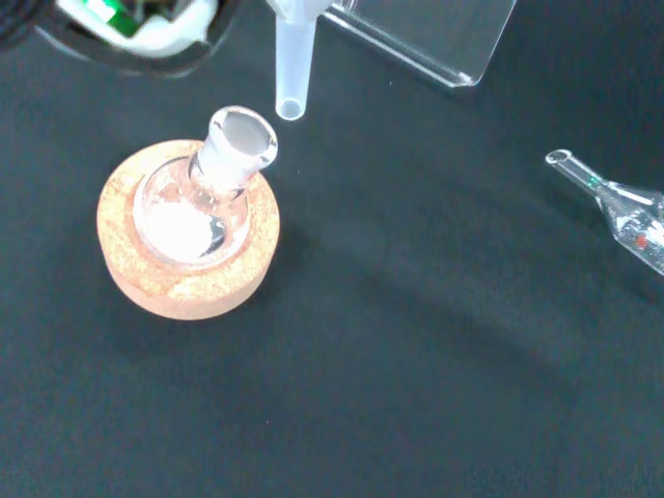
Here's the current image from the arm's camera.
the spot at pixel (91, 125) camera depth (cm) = 31.5
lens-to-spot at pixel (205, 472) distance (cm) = 27.2
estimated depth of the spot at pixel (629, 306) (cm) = 35.8
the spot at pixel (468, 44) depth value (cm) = 39.8
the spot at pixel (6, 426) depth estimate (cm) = 26.0
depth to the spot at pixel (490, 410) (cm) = 31.5
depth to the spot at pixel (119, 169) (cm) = 27.7
